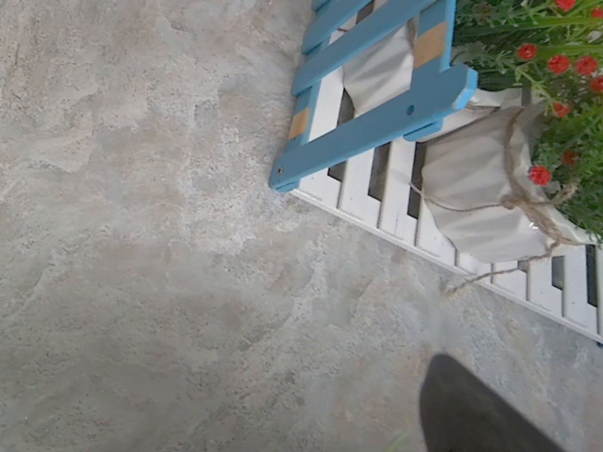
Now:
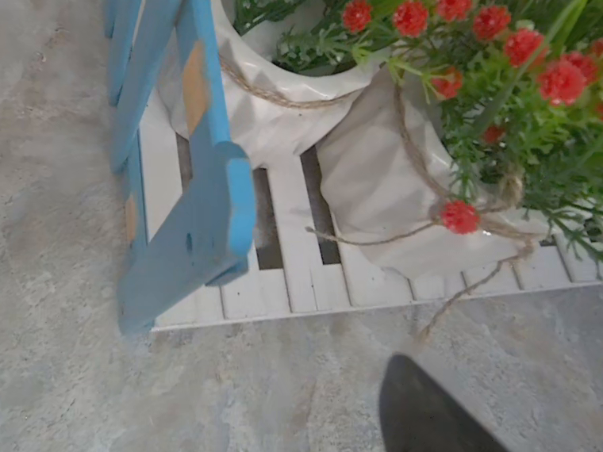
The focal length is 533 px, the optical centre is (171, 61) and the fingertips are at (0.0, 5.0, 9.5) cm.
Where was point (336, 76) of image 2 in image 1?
[481, 92]
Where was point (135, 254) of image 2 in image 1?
[296, 144]
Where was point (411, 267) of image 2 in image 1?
[463, 241]
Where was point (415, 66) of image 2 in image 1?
[548, 92]
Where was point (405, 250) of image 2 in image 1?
[468, 222]
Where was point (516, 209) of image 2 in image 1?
[560, 212]
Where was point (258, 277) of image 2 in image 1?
[364, 197]
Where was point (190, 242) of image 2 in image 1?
[411, 110]
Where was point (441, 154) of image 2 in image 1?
[528, 163]
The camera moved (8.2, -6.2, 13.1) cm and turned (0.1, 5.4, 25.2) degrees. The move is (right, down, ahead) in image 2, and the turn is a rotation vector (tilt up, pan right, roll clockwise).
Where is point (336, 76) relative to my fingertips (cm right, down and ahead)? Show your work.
In image 1: (481, 92)
Lens distortion: small
Corrected for the turn = (481, 92) rotated by (-0.1, -5.4, -25.2) degrees = (403, -27)
Shift in y = -27 - 76 = -103 px
Pixels from centre = -27 - 61 = -88 px
Depth = (focal length * move down - pixels from centre * move ahead) / shift = (533 * (-6.2) - (-88) * 13.1) / (-103) = (-3304.6 - (-1152.8)) / (-103) = -2151.8 / (-103) = 20.9 cm
Right of the camera = (x - centre x) * depth / focal length = (336 - 171) * 20.9 / 533 = 6.5 cm
Down from the camera = (y - centre y) * depth / focal length = (76 - 61) * 20.9 / 533 = 0.6 cm
Offset = (right, down, depth) - fingertips = (6.5, 0.6, 20.9) - (0.0, 5.0, 9.5) = (6.5, -4.4, 11.4) cm
Between the fingers? no
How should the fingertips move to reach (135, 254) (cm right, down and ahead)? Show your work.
In image 1: (296, 144)
Lens distortion: small
Corrected for the turn = (296, 144) rotated by (-0.1, -5.4, -25.2) degrees = (269, 94)
Shift in y = 94 - 254 = -160 px
Pixels from centre = 94 - 61 = 33 px
Depth = (focal length * move down - pixels from centre * move ahead) / shift = (533 * (-6.2) - 33 * 13.1) / (-160) = (-3304.6 - 432.3) / (-160) = -3736.9 / (-160) = 23.4 cm
Right of the camera ≈ -1.6 cm
Down from the camera ≈ 7.9 cm
Offset = (right, down, depth) - fingertips = (-1.6, 7.9, 23.4) - (0.0, 5.0, 9.5) = (-1.6, 2.9, 13.9) cm
Between the fingers? no
